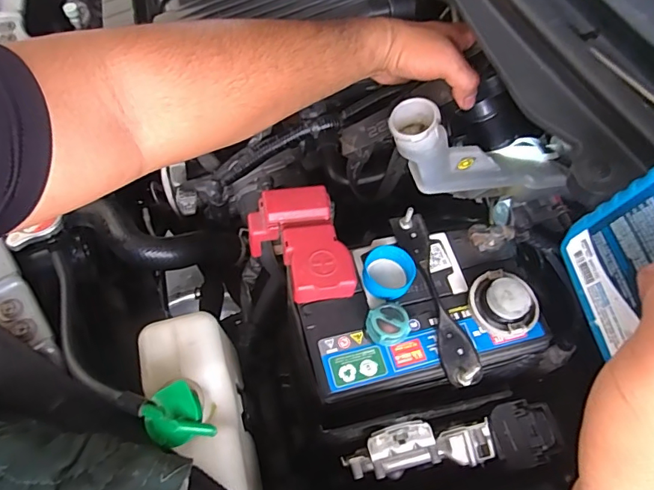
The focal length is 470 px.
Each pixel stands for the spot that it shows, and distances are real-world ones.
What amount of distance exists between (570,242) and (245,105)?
0.225 m

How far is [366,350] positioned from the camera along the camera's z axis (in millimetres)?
358

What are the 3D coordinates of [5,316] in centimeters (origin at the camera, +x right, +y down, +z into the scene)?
(-27.5, 6.1, 39.9)

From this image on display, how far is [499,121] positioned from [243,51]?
278 millimetres

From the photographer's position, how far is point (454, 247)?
1.351ft

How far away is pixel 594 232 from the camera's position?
20.7 centimetres

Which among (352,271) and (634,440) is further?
(352,271)

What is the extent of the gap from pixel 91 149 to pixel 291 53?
159 millimetres

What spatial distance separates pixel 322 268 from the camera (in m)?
0.350

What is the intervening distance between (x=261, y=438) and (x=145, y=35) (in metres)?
0.397

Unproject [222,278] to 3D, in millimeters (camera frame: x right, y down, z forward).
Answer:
(-158, 50, 706)

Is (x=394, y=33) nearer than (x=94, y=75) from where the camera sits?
No

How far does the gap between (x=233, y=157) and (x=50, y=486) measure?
1.133 feet

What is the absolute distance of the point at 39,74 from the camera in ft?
0.808

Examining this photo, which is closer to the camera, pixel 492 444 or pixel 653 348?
pixel 653 348

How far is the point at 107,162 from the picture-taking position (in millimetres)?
273

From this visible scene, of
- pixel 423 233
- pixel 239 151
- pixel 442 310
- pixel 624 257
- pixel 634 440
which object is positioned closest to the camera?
pixel 634 440

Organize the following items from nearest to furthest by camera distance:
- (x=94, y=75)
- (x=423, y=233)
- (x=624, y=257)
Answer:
(x=624, y=257) → (x=94, y=75) → (x=423, y=233)

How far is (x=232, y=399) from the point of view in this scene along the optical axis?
0.379 metres

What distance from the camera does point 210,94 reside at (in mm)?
306

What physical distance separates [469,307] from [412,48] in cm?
22.7

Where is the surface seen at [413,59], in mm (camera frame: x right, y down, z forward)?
(76, -163, 410)

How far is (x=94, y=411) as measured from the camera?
35.6 cm
